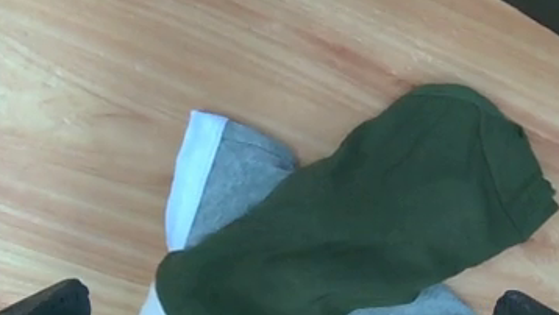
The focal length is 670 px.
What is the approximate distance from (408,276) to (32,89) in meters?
0.212

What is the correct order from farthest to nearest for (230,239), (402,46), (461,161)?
(402,46) → (461,161) → (230,239)

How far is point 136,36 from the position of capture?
0.352 metres

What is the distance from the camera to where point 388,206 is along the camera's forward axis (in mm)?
325

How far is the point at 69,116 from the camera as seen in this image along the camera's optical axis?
350mm

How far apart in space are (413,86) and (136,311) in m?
0.188

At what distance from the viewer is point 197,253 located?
1.034 ft

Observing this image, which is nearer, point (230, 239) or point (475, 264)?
point (230, 239)

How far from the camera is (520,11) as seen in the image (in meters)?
0.362

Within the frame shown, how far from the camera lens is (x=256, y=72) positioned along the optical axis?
13.96 inches

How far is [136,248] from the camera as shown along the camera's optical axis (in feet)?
1.152

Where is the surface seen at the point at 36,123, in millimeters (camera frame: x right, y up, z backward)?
(-122, 16, -349)

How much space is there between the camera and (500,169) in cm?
34.3

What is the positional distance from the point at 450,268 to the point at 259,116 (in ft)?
0.415

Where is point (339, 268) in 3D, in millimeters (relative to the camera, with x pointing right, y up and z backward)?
(30, -54, -321)

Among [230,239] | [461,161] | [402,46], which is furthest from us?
[402,46]

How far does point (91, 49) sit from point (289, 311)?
0.544 ft

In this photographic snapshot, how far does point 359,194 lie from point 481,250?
7.2 cm

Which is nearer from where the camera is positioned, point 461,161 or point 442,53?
point 461,161

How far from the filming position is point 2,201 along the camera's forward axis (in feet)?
1.141

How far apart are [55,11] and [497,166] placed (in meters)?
0.238

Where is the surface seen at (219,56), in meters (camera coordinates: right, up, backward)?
(-0.030, 0.051, -0.354)
